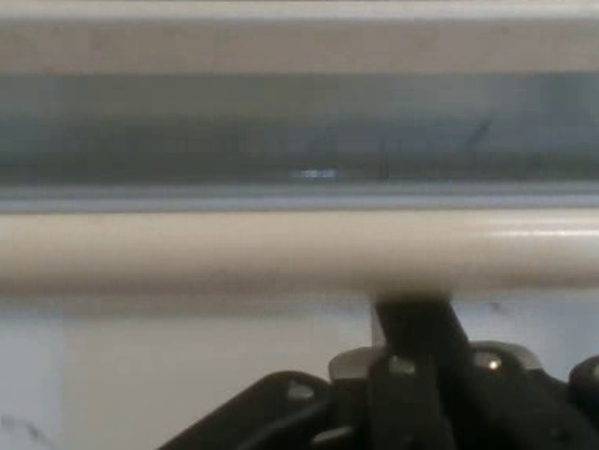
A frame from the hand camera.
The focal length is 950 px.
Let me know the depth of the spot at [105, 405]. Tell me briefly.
39.9 cm.

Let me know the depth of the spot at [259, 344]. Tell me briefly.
42.5 cm.

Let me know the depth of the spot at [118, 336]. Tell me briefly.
42.1 cm.

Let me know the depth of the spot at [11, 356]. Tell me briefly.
40.9 cm.

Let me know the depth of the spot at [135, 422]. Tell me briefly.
39.6 cm.

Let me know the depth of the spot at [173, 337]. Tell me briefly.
42.3 cm.

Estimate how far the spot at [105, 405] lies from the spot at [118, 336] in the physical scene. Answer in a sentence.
It comes to 3.4 cm.

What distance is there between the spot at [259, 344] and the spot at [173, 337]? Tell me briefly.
3.9 cm

